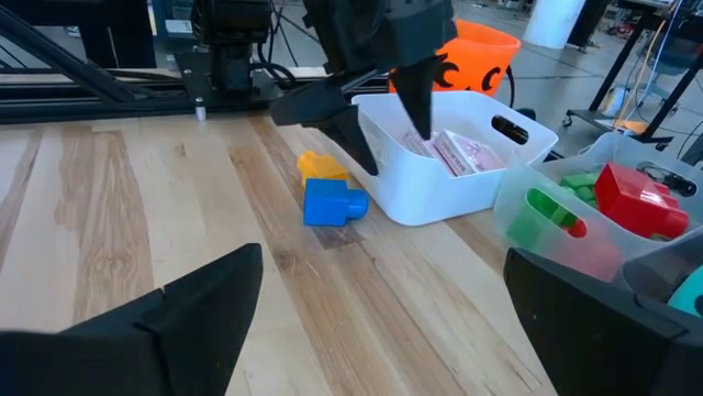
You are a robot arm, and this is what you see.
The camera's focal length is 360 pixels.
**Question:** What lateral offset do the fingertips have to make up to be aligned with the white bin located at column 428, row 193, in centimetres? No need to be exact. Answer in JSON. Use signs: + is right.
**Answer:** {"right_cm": 6}

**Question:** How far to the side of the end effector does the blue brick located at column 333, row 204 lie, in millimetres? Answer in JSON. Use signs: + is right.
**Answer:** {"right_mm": -27}

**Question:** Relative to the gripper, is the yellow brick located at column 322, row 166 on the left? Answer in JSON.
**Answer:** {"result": true}

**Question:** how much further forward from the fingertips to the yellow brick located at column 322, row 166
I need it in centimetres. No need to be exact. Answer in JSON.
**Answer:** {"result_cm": 25}

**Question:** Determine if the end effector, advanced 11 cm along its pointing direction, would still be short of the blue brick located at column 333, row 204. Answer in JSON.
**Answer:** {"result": true}

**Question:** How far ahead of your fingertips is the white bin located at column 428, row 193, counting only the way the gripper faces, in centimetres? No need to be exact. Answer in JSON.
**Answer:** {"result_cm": 21}

